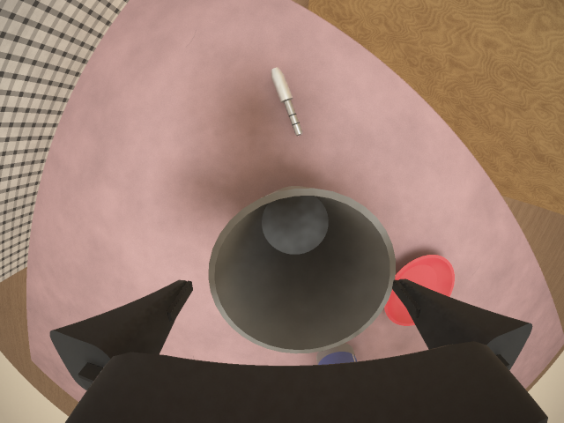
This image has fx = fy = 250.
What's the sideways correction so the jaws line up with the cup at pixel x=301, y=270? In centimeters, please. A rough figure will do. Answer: Right: 1 centimeter.
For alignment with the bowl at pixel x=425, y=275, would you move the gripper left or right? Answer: Right.
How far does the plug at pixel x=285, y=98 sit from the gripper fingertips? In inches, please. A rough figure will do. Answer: Approximately 6 inches.
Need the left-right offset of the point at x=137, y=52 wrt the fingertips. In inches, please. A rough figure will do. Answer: Left: 6 inches.
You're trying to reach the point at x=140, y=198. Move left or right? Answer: Left.
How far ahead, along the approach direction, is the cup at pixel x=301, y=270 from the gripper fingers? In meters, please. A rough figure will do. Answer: Approximately 0.09 meters.
